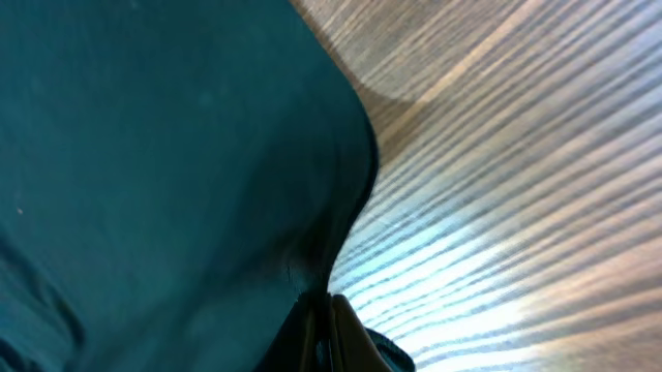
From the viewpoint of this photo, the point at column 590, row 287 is 5.9 inches away.
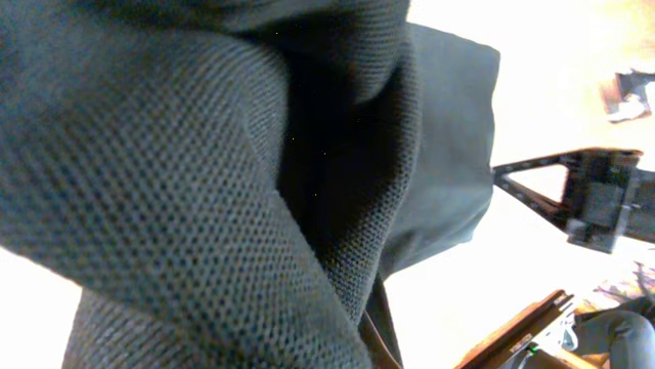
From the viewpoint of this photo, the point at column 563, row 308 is 18.4 inches away.
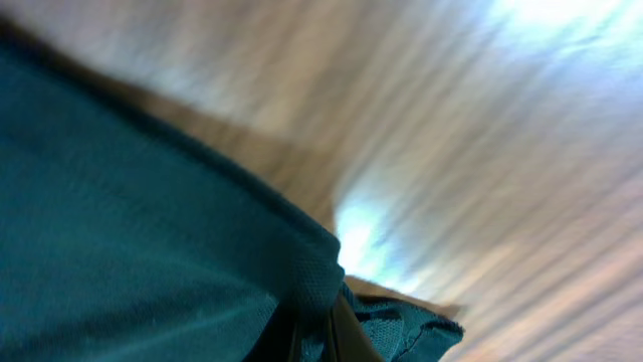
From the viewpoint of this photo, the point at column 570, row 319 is 5.0 inches away.
